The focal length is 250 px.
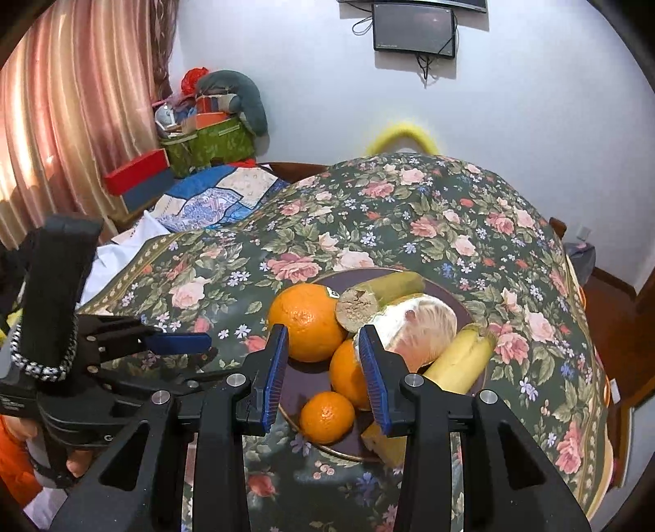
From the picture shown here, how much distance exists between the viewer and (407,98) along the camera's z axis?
1.019 meters

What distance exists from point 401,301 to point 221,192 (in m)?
0.856

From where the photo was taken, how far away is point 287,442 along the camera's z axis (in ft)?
0.518

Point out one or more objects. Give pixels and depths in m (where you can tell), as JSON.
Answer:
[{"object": "small mandarin", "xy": [326, 417], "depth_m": 0.140}, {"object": "dark purple plate", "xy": [462, 318], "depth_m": 0.215}, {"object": "patchwork quilt", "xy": [213, 196], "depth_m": 0.830}, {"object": "screen", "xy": [414, 29]}, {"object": "banana", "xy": [460, 361], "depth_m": 0.134}, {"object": "cut green fruit", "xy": [358, 305], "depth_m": 0.167}]

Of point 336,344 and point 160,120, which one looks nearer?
point 336,344

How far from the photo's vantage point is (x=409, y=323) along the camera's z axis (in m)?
0.142

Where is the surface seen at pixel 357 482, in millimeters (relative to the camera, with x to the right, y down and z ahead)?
(26, 147, 129)

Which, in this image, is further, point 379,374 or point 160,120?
point 160,120

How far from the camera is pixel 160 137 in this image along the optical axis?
1276 mm

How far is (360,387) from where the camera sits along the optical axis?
14.8cm

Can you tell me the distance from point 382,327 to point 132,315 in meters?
0.311

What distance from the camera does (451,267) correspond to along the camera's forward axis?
0.309 metres

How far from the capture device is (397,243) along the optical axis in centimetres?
34.6

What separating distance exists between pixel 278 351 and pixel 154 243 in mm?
390

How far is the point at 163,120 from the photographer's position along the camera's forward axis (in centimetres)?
126.4

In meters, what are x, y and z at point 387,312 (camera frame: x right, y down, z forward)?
(0.040, 0.024, 0.145)

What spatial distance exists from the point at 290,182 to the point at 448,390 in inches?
35.71

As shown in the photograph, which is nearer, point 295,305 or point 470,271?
point 295,305
